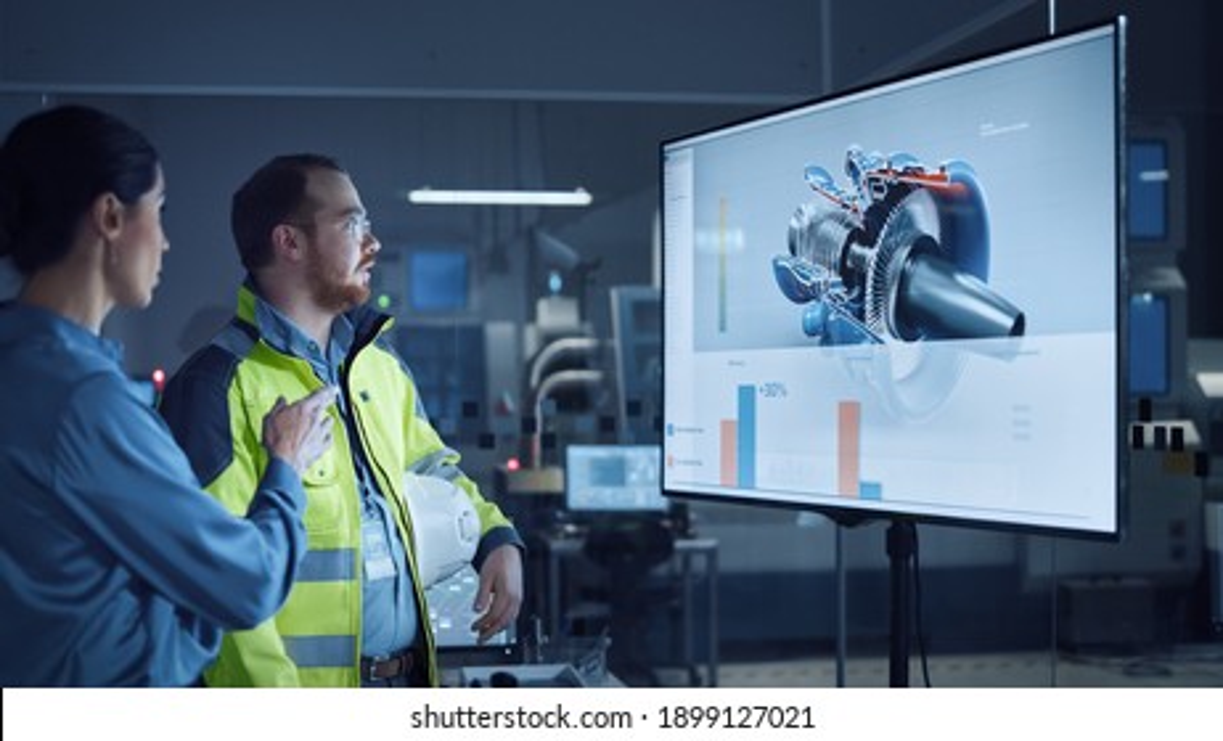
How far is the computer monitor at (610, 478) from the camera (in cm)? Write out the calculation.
Endpoints: (564, 478), (660, 478)
Physical size ≈ 28.9 cm
Size in pixels = 660 - 564 = 96 px
Focal length ≈ 1550 px
Depth = focal length * physical size / size in pixels = 1550 * 28.9 / 96 = 466.6 cm
